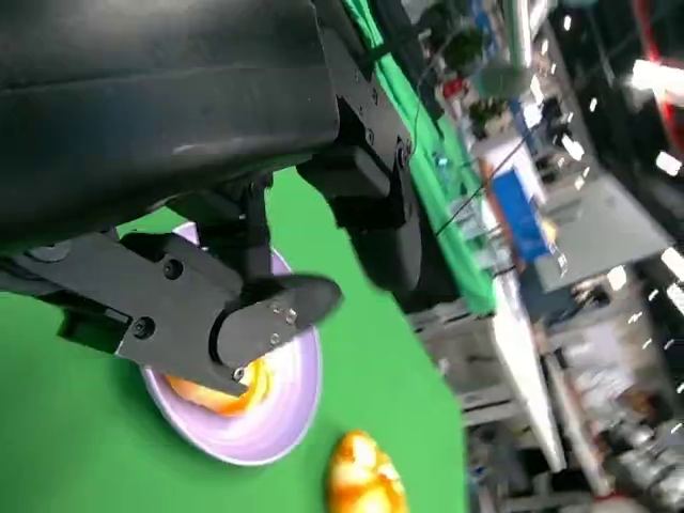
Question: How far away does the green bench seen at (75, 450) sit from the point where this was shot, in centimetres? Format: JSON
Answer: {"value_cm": 22.4}

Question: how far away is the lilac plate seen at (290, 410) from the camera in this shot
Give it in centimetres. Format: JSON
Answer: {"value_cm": 37.1}

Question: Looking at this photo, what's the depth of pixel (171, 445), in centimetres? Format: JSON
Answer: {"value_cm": 27.2}

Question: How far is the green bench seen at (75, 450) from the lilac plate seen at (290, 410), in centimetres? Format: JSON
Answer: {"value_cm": 17.8}

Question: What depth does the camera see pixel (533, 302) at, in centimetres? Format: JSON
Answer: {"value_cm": 157.0}

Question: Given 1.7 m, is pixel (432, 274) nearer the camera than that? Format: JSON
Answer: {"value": true}

